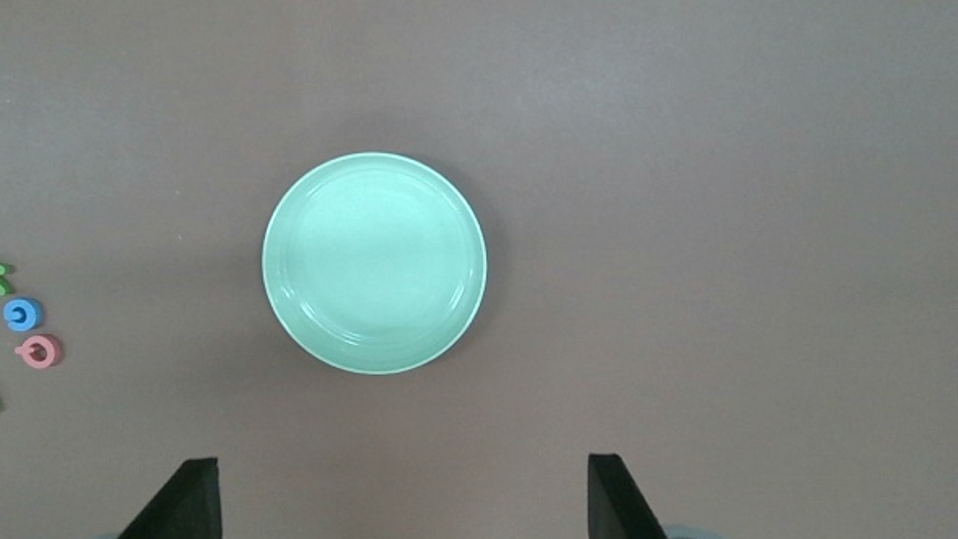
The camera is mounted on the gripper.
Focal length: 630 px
* **gripper tip distance to the plate at pixel (373, 257):** 413 mm
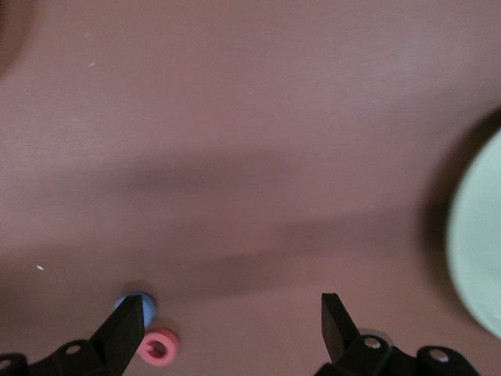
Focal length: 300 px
* **gripper tip distance to the pale green plate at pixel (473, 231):** 186 mm
